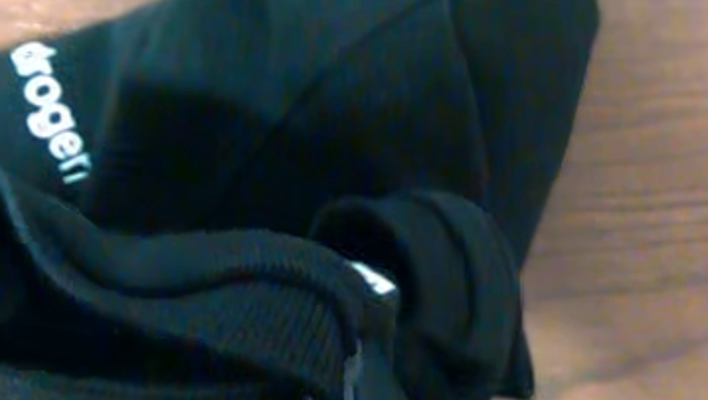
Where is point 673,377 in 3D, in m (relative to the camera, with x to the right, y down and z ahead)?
(0.097, 0.053, 0.202)

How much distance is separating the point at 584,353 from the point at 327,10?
12.8 centimetres

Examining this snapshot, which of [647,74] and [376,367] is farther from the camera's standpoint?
[647,74]

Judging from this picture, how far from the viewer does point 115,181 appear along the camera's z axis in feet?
0.52

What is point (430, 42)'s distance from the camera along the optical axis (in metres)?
0.16

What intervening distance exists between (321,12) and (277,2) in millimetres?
11

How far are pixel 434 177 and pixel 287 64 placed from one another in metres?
0.05

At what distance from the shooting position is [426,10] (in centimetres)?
16.2

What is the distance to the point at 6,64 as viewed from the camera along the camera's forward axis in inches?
7.03

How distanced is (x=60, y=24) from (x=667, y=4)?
7.78 inches

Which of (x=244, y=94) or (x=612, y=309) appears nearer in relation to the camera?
(x=244, y=94)

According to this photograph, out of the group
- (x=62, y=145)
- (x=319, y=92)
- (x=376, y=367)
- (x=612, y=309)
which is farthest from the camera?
(x=612, y=309)

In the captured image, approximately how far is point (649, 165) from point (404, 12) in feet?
0.33

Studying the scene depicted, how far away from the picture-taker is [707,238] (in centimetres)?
20.7

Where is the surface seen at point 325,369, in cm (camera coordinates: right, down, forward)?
(-0.4, 2.2, 8.5)

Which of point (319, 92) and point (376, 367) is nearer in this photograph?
point (376, 367)

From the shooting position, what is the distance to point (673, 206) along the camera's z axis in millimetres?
207

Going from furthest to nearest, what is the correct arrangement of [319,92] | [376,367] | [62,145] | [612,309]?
[612,309], [62,145], [319,92], [376,367]

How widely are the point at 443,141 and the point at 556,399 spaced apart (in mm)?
90

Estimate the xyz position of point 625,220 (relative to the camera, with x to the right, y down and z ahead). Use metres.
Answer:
(0.085, 0.006, 0.205)

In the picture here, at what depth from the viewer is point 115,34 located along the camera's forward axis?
0.18 meters

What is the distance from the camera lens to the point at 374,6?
0.16 m

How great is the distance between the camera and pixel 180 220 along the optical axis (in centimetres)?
15.8
